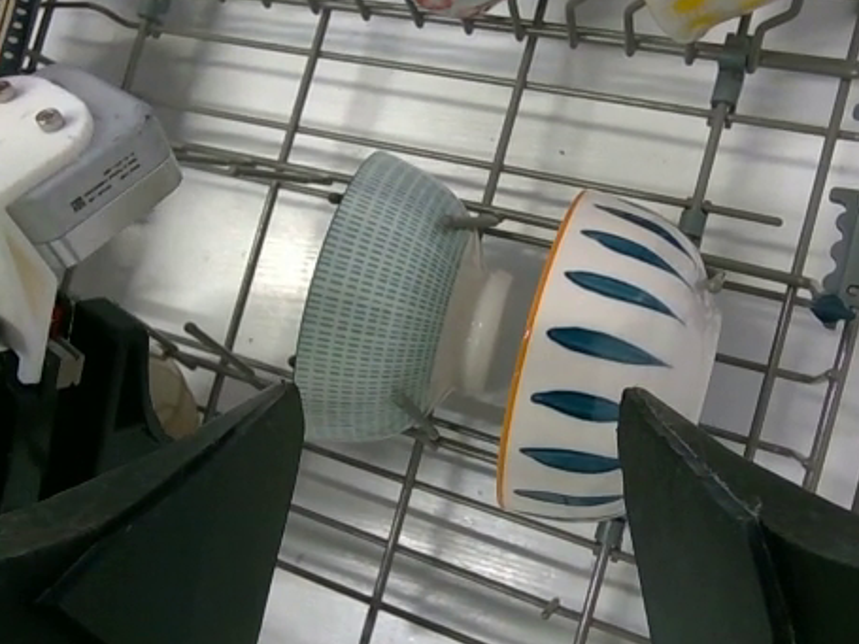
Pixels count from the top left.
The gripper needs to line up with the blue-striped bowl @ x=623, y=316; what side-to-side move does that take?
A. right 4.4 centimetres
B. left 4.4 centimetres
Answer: A.
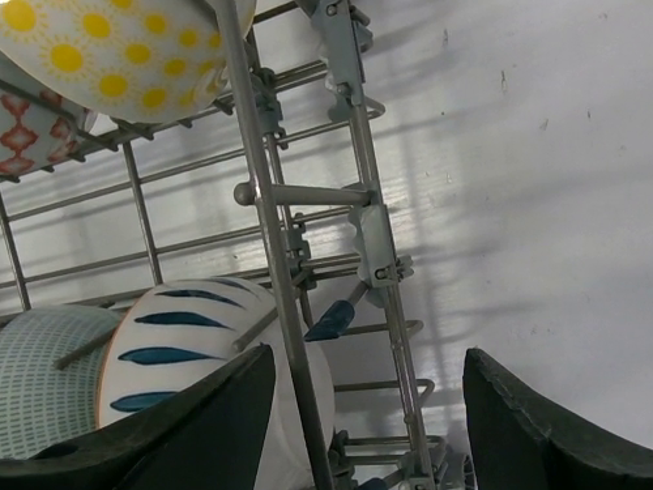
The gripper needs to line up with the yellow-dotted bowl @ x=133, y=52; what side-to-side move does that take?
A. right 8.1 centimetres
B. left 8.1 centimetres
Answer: B.
